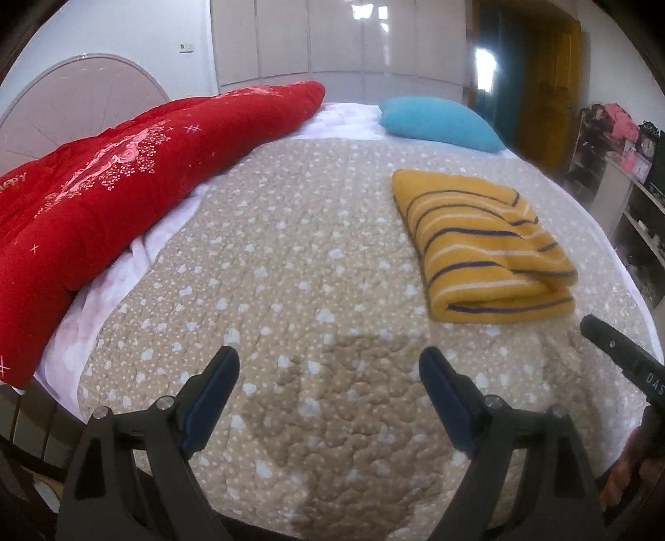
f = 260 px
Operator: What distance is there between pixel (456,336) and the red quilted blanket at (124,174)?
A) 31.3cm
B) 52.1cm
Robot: B)
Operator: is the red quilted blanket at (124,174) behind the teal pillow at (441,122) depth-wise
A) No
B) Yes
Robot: A)
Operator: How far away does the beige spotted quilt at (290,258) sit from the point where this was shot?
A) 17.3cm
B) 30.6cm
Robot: B)
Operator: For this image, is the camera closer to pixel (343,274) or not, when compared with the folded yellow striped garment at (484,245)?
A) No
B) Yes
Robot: A)
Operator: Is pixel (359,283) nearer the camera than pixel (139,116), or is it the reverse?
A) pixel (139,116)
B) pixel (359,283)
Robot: B)
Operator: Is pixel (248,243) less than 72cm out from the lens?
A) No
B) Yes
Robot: B)
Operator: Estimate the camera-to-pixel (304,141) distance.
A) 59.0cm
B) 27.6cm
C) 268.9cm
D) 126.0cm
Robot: A)
